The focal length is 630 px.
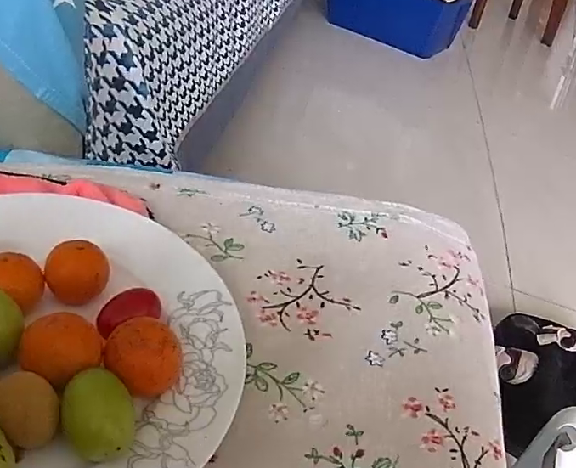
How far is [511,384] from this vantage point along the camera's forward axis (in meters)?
0.668

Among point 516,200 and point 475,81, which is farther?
point 475,81

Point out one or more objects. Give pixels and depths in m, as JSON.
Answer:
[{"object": "white plate", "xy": [196, 438], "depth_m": 0.227}]

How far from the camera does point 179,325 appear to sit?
27.7 centimetres

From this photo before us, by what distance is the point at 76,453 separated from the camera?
21.7 centimetres

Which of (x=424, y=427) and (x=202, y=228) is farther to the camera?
(x=202, y=228)

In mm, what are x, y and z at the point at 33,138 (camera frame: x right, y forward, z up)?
(-172, 413, 71)

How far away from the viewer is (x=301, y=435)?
0.256m

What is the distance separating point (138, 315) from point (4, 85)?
0.724 ft

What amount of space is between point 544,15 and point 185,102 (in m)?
2.178

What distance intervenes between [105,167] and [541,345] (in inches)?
22.65

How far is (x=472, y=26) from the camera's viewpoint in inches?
83.50

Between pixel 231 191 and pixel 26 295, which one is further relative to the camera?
pixel 231 191

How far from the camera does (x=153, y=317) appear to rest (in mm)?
267

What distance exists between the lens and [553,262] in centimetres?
103.2

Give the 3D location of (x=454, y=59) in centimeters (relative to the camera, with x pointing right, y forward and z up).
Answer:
(49.3, 177.8, 52.5)

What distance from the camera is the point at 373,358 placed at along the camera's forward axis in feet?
0.993

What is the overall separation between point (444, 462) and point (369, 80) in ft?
4.358
